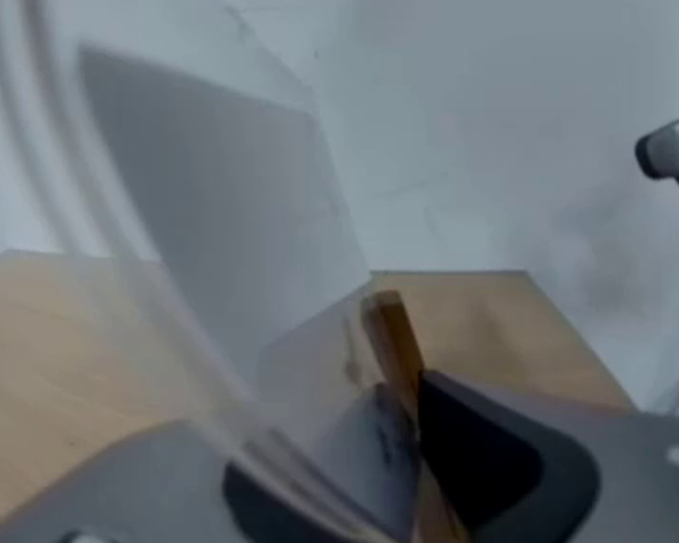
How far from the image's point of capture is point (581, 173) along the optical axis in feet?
0.846

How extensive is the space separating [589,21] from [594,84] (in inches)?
3.06

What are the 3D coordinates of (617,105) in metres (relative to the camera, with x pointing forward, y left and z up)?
(0.208, -0.331, 0.195)

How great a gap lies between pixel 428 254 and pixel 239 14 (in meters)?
0.356

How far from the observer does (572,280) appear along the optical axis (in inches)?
12.82

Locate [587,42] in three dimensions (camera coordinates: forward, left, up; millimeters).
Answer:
(185, -274, 257)

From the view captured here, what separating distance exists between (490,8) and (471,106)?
0.114 meters

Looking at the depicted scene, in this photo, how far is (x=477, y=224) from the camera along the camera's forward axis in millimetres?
309

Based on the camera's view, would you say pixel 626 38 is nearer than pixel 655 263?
Yes

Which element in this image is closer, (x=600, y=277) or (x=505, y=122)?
(x=505, y=122)

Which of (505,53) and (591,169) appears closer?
(505,53)

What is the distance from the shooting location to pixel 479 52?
222 millimetres

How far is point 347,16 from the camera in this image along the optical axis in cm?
22.7

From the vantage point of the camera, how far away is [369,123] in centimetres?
27.6

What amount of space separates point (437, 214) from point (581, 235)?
0.679 ft

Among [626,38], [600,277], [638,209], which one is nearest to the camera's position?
[626,38]

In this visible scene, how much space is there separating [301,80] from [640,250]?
20.65 inches

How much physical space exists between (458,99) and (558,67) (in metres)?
0.130

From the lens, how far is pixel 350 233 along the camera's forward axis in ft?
1.098

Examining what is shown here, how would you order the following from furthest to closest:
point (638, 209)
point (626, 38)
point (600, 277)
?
point (600, 277) > point (638, 209) > point (626, 38)

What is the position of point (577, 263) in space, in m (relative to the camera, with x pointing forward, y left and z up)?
(0.313, -0.326, 0.002)

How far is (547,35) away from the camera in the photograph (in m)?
0.195

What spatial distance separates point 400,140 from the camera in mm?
280
